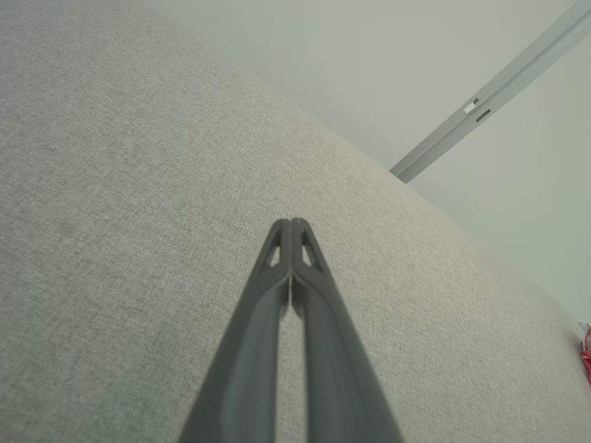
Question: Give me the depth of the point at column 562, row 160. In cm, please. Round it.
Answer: 73 cm

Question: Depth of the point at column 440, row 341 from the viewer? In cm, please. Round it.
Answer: 26 cm

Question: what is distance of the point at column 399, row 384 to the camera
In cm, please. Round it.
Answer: 21 cm

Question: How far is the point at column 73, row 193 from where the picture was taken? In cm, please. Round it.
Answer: 16 cm

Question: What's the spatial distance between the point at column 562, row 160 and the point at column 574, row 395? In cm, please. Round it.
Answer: 60 cm

